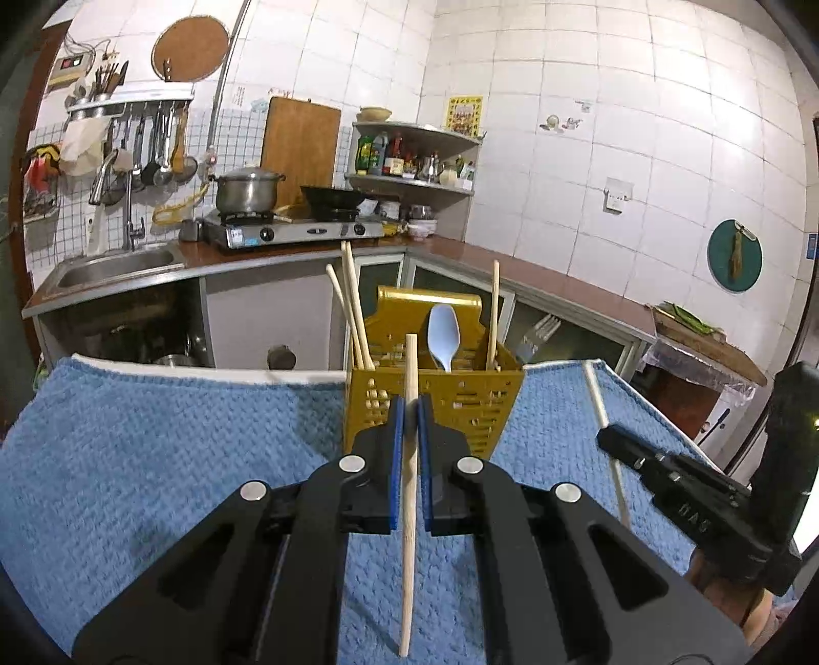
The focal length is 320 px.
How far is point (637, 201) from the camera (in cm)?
116.8
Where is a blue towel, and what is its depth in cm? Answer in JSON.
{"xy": [154, 461], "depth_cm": 22.1}
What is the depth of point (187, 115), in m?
0.84
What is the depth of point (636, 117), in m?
1.02
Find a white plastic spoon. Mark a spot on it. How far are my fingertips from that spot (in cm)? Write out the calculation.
Where the fingertips would meet: pixel (408, 409), depth ≈ 13.1 cm
White plastic spoon: pixel (443, 333), depth ≈ 31.0 cm
Forward = object depth − fingertip depth = 31.0 − 13.1 = 17.9 cm
Right of the fingertips ≈ 3.4 cm
Down from the fingertips ≈ -2.8 cm
Total distance = √(forward² + right² + down²) = √(17.9² + 3.4² + (-2.8)²) = 18.4 cm
